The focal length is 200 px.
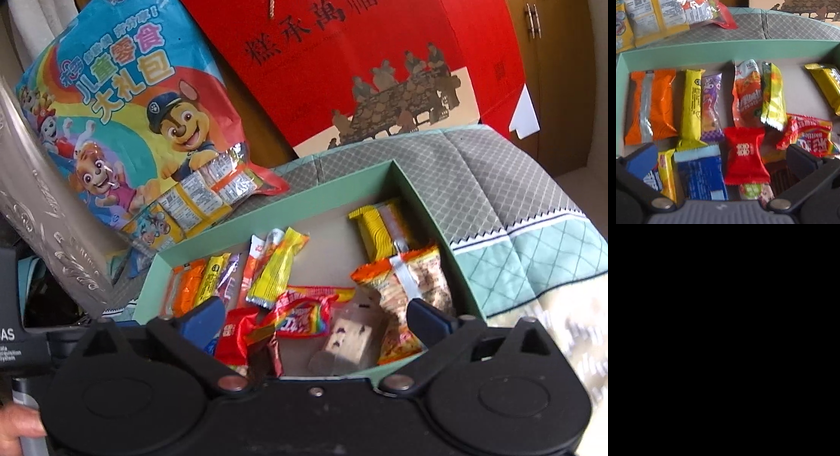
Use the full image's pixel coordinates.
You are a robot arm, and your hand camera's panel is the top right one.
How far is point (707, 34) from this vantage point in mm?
375

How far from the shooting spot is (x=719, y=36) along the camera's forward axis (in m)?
0.37

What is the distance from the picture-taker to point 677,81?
0.28m

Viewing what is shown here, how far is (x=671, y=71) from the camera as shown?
28.6cm

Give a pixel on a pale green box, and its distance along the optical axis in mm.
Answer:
(719,48), 282 mm

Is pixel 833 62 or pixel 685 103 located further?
pixel 833 62

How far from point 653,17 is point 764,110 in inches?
9.54

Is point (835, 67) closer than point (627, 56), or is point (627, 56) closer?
point (627, 56)

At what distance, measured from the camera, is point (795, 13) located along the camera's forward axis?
436 mm

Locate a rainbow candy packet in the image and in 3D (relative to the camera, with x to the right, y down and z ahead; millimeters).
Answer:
[811,138], at (103, 34, 233)

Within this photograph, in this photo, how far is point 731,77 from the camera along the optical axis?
296 millimetres

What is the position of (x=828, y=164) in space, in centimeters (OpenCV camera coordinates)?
(5.0, 2.7, 8.9)

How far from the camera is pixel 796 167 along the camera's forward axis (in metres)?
0.12

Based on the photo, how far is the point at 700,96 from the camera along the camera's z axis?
263 mm

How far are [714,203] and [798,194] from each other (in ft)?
0.10

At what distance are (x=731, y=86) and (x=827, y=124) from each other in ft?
0.47

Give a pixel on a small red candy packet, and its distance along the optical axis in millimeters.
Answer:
(744,155), 219 millimeters

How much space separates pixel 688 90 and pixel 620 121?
100 millimetres

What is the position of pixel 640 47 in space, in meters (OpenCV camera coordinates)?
(-0.164, -0.118, 0.338)

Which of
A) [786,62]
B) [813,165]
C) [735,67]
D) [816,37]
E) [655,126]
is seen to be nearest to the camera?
[813,165]

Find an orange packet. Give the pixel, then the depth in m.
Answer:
(654,106), 0.242 m
